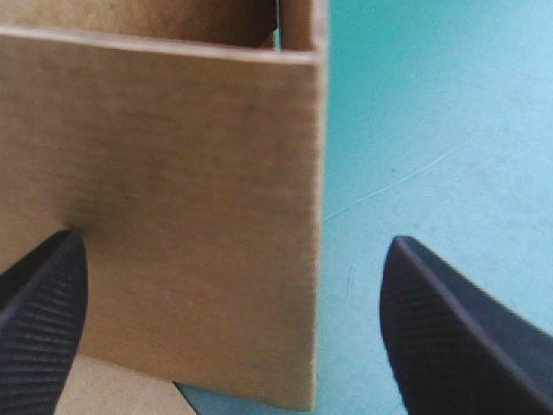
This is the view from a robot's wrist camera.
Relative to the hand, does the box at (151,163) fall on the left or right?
left
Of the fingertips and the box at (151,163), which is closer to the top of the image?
the box at (151,163)
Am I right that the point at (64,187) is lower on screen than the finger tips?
no
